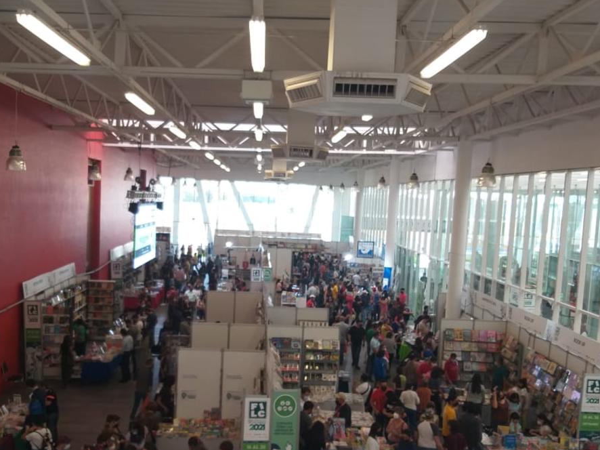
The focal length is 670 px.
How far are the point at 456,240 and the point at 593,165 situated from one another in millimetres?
4810

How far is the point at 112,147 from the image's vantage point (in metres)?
23.4

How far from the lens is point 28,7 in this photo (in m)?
7.74

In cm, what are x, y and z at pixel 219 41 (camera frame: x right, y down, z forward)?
(-123, -279, 1045)

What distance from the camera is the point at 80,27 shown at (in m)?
9.23

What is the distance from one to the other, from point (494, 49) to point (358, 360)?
8.58m

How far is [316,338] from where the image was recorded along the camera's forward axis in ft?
40.8

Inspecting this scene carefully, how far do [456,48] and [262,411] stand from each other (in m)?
4.64

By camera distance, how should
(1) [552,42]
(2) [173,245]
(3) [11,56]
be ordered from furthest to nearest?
(2) [173,245], (3) [11,56], (1) [552,42]

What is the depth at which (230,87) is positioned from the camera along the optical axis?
14.6m

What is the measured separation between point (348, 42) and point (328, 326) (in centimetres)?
769

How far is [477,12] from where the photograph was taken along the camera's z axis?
5.87 metres

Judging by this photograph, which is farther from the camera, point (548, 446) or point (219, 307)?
point (219, 307)

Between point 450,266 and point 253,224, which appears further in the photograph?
point 253,224

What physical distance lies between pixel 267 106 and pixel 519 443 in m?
10.7

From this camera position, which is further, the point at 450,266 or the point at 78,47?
the point at 450,266

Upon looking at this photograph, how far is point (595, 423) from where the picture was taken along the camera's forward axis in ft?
32.8

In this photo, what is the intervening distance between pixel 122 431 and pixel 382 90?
8.08 m

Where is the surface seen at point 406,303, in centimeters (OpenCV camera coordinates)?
(359, 264, 2260)

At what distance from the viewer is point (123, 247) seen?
25.5 meters

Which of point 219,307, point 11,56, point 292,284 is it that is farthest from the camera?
point 292,284

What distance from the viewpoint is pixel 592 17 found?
25.7 ft

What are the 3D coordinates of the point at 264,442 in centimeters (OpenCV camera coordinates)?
(-43, 262, 800)
